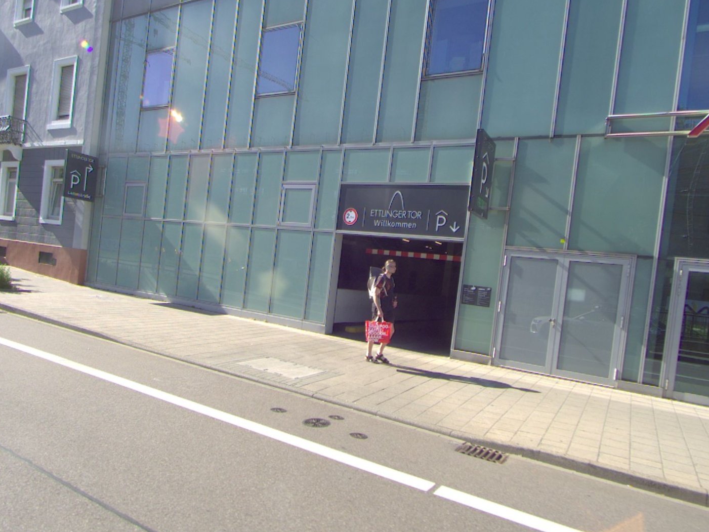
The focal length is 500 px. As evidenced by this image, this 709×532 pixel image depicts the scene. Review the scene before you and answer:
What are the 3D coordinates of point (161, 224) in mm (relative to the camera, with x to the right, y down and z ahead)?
(-6144, -1246, 15682)

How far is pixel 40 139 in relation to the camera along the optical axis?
19157 millimetres

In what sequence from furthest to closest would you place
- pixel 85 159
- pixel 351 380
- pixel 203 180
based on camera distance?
pixel 85 159 > pixel 203 180 > pixel 351 380

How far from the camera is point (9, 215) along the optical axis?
20.4 m

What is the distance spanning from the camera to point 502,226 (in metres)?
10.7

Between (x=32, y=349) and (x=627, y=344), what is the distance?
33.3ft

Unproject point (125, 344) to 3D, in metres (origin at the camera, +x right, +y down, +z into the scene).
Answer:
(-4.20, 1.39, 8.91)

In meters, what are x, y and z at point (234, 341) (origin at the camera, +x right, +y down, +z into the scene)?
(-2.53, 1.53, 10.33)

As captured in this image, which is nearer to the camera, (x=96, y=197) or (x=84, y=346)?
(x=84, y=346)

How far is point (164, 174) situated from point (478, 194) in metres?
10.5

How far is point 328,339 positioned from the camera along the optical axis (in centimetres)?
1178

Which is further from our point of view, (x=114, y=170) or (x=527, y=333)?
(x=114, y=170)

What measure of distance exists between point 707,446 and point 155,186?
1522 centimetres

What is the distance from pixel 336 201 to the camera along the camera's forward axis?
12.6 m

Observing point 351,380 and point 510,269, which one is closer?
point 351,380

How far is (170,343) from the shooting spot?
9331 mm

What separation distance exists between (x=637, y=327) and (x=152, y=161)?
14.3 metres

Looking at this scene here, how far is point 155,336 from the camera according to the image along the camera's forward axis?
9809 mm

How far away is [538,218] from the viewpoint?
10.3 m

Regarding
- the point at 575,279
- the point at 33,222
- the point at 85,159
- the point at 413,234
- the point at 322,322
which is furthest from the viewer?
the point at 33,222

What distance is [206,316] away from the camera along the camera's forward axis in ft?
43.8

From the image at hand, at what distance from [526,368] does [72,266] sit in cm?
1558

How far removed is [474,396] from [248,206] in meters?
8.70
